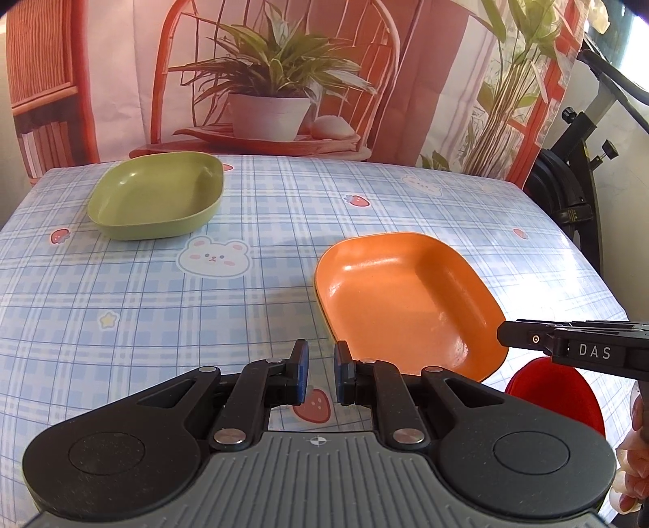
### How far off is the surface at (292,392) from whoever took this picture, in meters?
I'd say 0.096 meters.

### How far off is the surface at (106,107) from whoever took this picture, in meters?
I'd say 0.368 meters.

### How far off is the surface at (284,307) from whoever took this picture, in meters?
I'd say 0.241 meters.

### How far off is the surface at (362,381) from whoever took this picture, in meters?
I'd say 0.102 meters.

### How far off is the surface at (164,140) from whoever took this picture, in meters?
I'd say 0.461 meters.

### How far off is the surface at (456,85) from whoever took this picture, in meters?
I'd say 0.488 meters.

